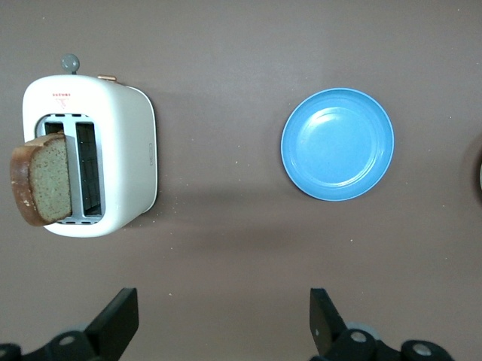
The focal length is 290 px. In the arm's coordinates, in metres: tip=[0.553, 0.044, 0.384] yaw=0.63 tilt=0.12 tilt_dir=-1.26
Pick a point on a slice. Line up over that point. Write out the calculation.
Slice: at (39, 168)
Going straight down, the gripper lands at: (246, 173)
Offset right in the picture ≈ -0.232 m
Offset up in the picture ≈ 0.047 m
Picture right, in the arm's axes = (cos(yaw), sin(yaw)) = (cos(0.63), sin(0.63)) = (0.808, 0.589)
Picture up, in the arm's axes = (-sin(yaw), cos(yaw)) = (-0.589, 0.808)
Move = offset right × picture right + offset up × picture up = -0.232 × (0.808, 0.589) + 0.047 × (-0.589, 0.808) = (-0.215, -0.099) m
Target = tip + move = (0.553, 0.044) + (-0.215, -0.099) = (0.338, -0.055) m
Length of the move = √((-0.215)² + (-0.099)²) = 0.237 m
Lined up to begin with (within 0.02 m)? 0.237 ≥ 0.02, so no
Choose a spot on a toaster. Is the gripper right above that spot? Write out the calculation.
Toaster: at (106, 119)
Going straight down, the gripper lands at: (246, 173)
Offset right in the picture ≈ -0.176 m
Offset up in the picture ≈ 0.101 m
Picture right, in the arm's axes = (cos(yaw), sin(yaw)) = (cos(0.63), sin(0.63)) = (0.808, 0.589)
Picture up, in the arm's axes = (-sin(yaw), cos(yaw)) = (-0.589, 0.808)
Move = offset right × picture right + offset up × picture up = -0.176 × (0.808, 0.589) + 0.101 × (-0.589, 0.808) = (-0.202, -0.022) m
Target = tip + move = (0.553, 0.044) + (-0.202, -0.022) = (0.351, 0.022) m
Length of the move = √((-0.202)² + (-0.022)²) = 0.203 m
Lined up (within 0.02 m)? 0.203 ≥ 0.02, so no
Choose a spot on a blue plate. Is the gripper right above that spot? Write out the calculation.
Blue plate: at (337, 139)
Going straight down, the gripper lands at: (246, 173)
Offset right in the picture ≈ 0.166 m
Offset up in the picture ≈ 0.062 m
Picture right, in the arm's axes = (cos(yaw), sin(yaw)) = (cos(0.63), sin(0.63)) = (0.808, 0.589)
Picture up, in the arm's axes = (-sin(yaw), cos(yaw)) = (-0.589, 0.808)
Move = offset right × picture right + offset up × picture up = 0.166 × (0.808, 0.589) + 0.062 × (-0.589, 0.808) = (0.098, 0.148) m
Target = tip + move = (0.553, 0.044) + (0.098, 0.148) = (0.651, 0.192) m
Length of the move = √(0.098² + 0.148²) = 0.178 m
Lined up (within 0.02 m)? 0.178 ≥ 0.02, so no
